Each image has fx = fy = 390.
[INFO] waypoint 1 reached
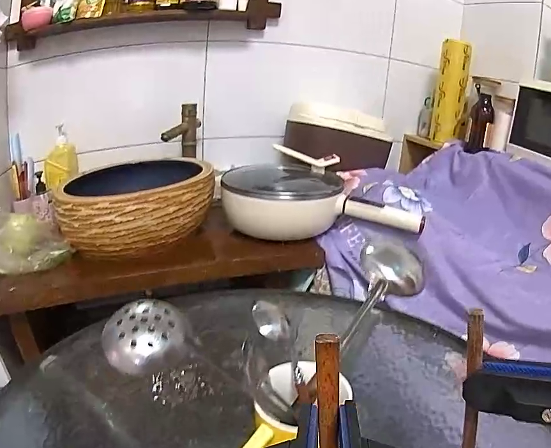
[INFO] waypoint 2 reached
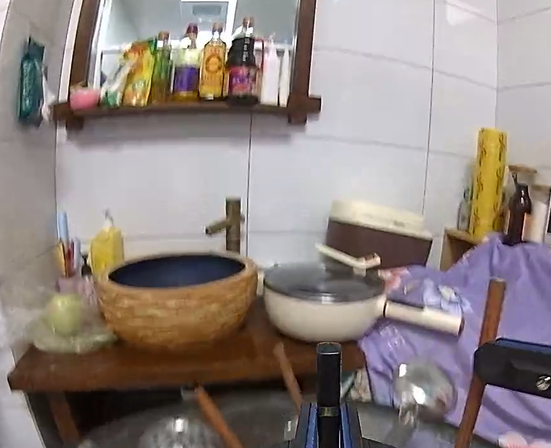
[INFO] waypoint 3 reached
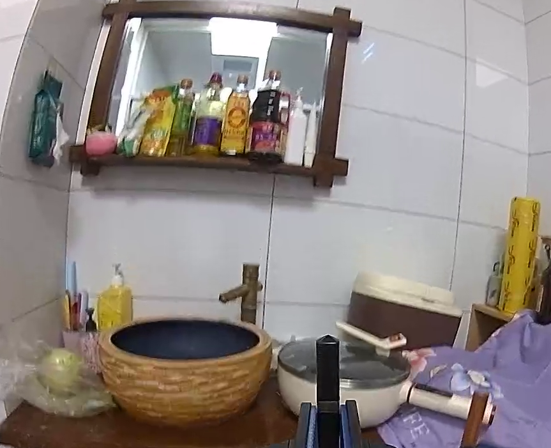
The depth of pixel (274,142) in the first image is 1225 mm.
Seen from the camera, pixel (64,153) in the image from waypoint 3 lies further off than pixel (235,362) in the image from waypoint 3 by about 288 mm.
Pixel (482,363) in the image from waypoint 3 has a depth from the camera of 854 mm.
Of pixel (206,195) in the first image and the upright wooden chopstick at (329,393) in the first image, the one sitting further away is pixel (206,195) in the first image.
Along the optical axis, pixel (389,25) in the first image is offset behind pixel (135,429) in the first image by 800 mm.
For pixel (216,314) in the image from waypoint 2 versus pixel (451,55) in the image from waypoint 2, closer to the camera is pixel (216,314) in the image from waypoint 2.
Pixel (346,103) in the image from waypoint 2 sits 1198 mm from the camera.
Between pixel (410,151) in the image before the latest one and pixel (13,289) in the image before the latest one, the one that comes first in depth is pixel (13,289) in the image before the latest one.
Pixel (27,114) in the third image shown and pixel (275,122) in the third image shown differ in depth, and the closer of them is pixel (27,114) in the third image shown.
